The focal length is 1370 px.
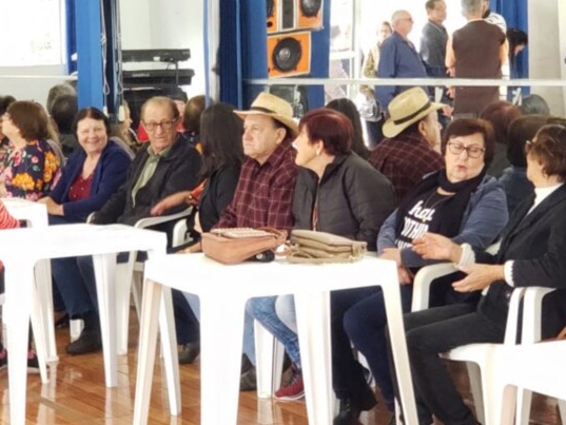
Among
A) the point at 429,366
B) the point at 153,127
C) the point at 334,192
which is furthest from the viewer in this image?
the point at 153,127

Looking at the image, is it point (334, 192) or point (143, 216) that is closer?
point (334, 192)

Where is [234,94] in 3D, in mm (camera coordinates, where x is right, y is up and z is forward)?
(-244, 593, 6880)

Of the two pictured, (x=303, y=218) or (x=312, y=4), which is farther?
(x=312, y=4)

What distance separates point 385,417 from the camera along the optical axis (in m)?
4.75

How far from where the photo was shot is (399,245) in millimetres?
4565

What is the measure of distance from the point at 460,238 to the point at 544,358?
1.77m

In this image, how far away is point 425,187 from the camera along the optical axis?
4.62 metres

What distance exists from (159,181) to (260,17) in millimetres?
1283

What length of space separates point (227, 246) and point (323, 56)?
8.42ft

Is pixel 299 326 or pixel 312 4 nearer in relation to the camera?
pixel 299 326

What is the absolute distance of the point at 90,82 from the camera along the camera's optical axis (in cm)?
786

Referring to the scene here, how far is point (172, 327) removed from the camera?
484cm

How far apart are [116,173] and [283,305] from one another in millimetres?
1740

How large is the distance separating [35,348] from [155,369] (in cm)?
50

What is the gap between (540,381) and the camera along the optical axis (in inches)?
99.9

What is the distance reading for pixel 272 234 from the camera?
13.2ft

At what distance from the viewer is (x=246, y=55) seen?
6.86 meters

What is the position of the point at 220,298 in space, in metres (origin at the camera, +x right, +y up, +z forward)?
(-0.17, -0.23, 3.68)

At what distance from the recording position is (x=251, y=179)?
16.7 feet

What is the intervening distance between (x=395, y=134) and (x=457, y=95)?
0.43m

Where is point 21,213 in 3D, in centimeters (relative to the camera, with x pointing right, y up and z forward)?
(-112, 0, 587)

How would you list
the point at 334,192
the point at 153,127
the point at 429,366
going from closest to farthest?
1. the point at 429,366
2. the point at 334,192
3. the point at 153,127
